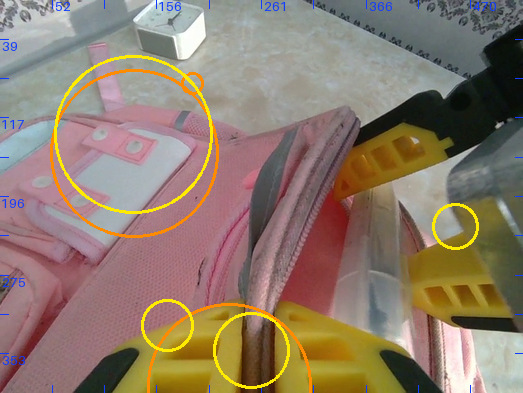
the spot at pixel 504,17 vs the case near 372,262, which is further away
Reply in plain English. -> The spot at pixel 504,17 is further away.
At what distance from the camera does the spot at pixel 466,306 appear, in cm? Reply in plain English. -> Looks like 13.2 cm.
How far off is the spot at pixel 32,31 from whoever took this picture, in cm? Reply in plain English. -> Roughly 45.0 cm from the viewpoint.
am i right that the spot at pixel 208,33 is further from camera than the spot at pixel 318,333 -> Yes.
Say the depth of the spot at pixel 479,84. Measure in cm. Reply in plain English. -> About 11.0 cm from the camera.
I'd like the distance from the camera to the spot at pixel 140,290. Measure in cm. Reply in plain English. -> Close to 17.8 cm.
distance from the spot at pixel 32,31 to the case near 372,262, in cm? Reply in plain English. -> It comes to 54.6 cm.
